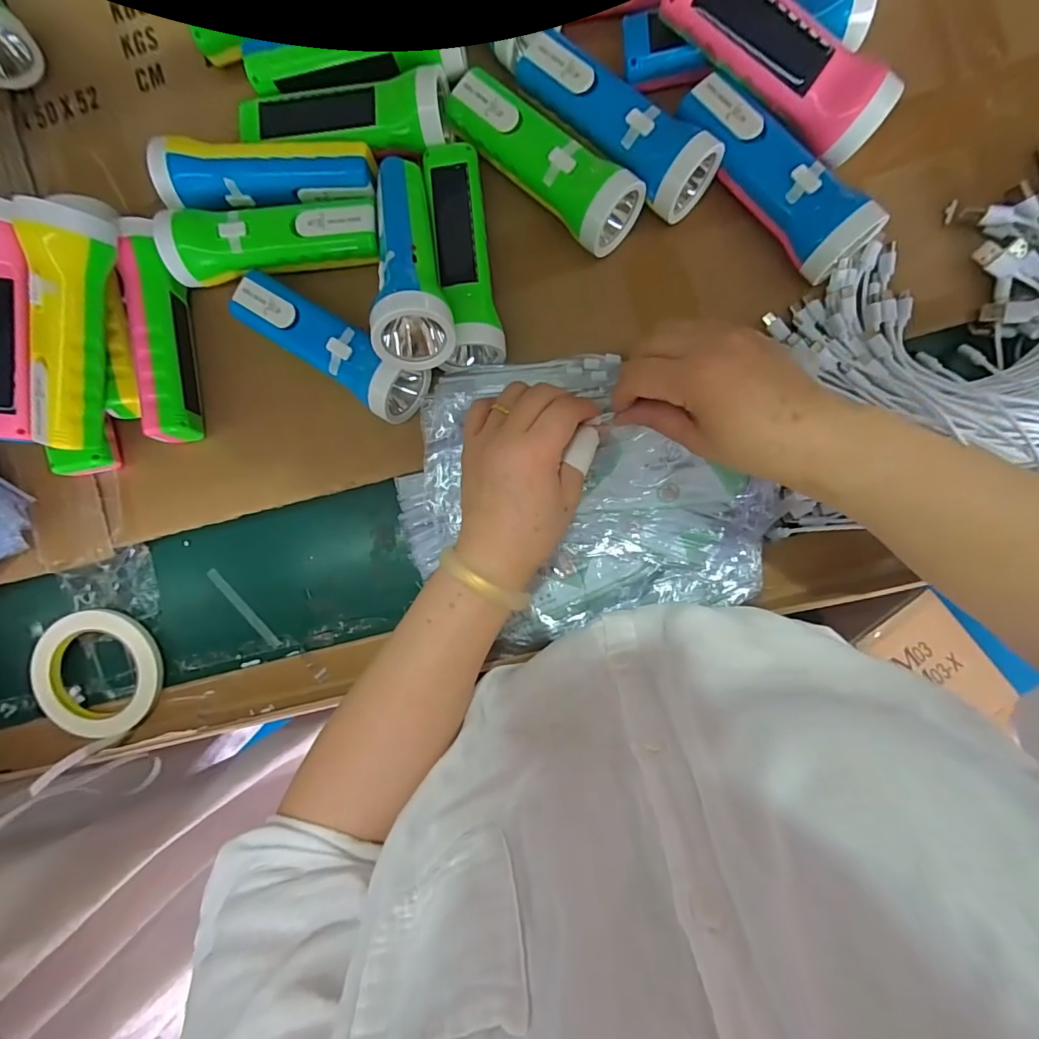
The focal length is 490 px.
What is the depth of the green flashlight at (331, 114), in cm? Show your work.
Edge pixels: (239, 137), (443, 99)
Actual span ≈ 15.7 cm
Apparent span = √((443 − 239)² + (137 − 99)²) = 208 px
Distance from the camera = focal length × actual span / apparent span = 490 × 15.7 / 208 = 37.0 cm
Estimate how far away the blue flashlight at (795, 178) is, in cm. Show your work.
Edge pixels: (699, 81), (849, 255)
Actual span ≈ 16.2 cm
Apparent span = √((849 − 699)² + (255 − 81)²) = 230 px
Distance from the camera = focal length × actual span / apparent span = 490 × 16.2 / 230 = 34.5 cm
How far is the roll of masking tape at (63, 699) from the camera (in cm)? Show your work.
Edge pixels: (29, 675), (163, 675)
Actual span ≈ 12.0 cm
Apparent span = 163 − 29 = 134 px
Distance from the camera = focal length × actual span / apparent span = 490 × 12.0 / 134 = 43.9 cm
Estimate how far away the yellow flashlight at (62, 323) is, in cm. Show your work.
Edge pixels: (60, 200), (86, 449)
Actual span ≈ 17.9 cm
Apparent span = √((86 − 60)² + (449 − 200)²) = 250 px
Distance from the camera = focal length × actual span / apparent span = 490 × 17.9 / 250 = 35.1 cm
